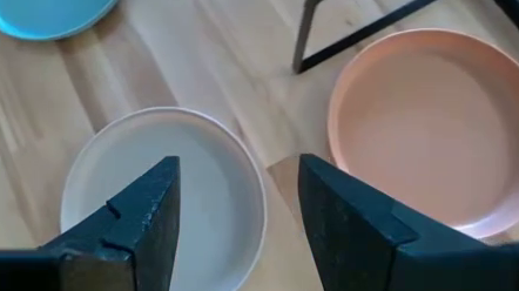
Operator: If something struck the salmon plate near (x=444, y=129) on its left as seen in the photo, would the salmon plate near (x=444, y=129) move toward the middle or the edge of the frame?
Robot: the edge
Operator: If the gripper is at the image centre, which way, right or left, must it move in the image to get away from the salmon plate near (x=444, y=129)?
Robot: left
